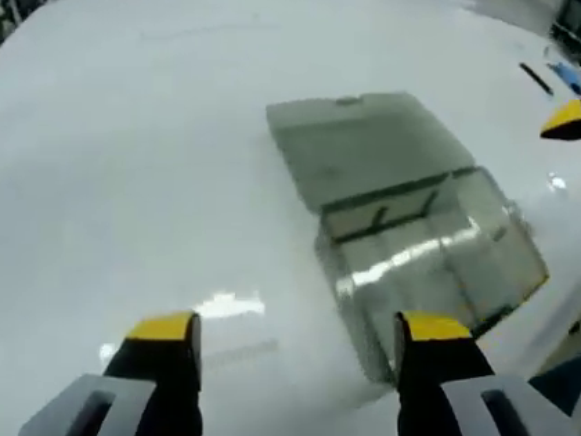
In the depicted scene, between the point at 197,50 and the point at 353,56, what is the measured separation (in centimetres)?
22.4

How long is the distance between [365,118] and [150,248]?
9.16 inches

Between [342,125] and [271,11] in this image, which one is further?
[271,11]

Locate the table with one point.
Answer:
(115, 143)

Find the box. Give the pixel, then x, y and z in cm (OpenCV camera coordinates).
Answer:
(432, 249), at (11.7, 2.8, 22.3)

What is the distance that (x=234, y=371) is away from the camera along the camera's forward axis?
168mm

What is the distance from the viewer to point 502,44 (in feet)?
1.804

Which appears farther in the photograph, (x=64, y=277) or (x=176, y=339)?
(x=64, y=277)

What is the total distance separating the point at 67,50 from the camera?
352 millimetres

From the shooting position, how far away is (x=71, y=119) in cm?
26.4

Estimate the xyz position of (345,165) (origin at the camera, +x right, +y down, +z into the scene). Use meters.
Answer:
(0.044, -0.042, 0.232)

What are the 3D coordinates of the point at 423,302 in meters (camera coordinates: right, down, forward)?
(0.100, 0.066, 0.200)

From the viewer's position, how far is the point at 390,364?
13.8 cm

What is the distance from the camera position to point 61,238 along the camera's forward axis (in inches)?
7.68

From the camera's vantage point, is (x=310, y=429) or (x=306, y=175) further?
(x=306, y=175)

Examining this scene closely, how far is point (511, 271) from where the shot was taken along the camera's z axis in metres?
0.203

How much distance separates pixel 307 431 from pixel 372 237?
0.151 metres

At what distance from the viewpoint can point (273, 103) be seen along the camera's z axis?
0.296 m

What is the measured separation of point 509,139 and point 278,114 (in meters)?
0.325
